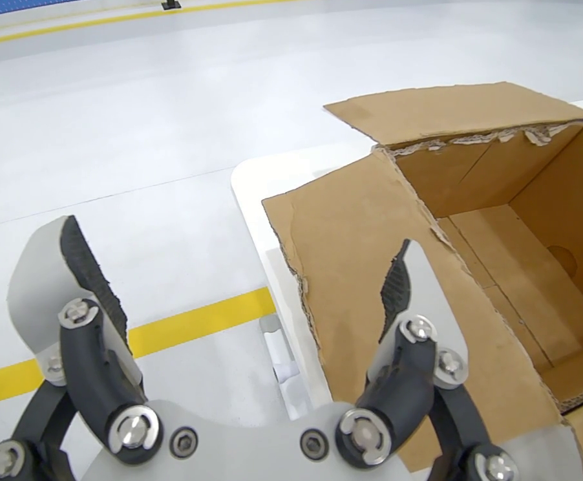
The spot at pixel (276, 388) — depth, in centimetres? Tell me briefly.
Along the camera's viewing axis, the spot at pixel (276, 388) is 93.2 centimetres out.
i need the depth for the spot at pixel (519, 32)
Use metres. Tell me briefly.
The distance from the camera to the spot at pixel (519, 32) is 2.690 metres.
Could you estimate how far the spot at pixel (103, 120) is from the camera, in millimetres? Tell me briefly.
From the lens, the spot at pixel (103, 120) is about 1428 millimetres away.
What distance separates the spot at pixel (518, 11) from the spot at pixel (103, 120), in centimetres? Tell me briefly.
distance from the spot at pixel (518, 11) to the spot at pixel (103, 120) is roughly 387.0 centimetres
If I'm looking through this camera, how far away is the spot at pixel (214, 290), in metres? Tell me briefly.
The range from the camera to the spot at pixel (214, 290) is 1.058 metres.
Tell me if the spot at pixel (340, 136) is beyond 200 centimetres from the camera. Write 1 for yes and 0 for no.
0
